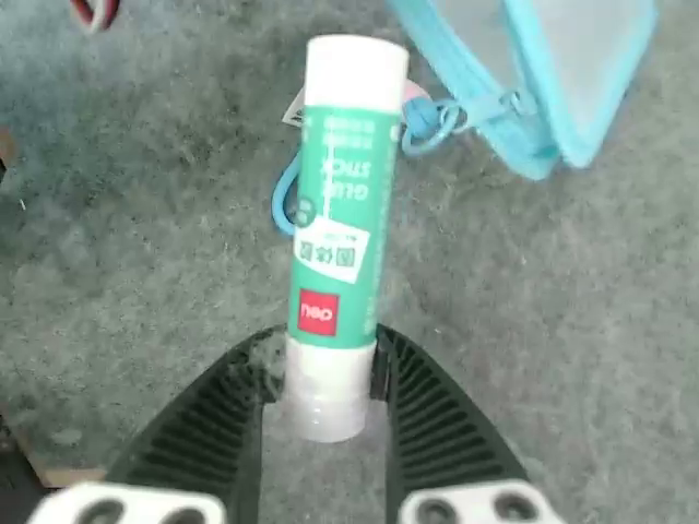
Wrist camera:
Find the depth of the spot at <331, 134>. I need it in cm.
9.9 centimeters.
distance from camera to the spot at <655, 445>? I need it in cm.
30.6 centimeters.
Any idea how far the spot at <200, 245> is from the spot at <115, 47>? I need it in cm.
9.8 centimeters.
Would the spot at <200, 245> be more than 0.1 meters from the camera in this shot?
Yes.
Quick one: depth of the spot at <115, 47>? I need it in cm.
22.8 centimeters.
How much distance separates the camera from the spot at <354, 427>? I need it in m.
0.117 meters.
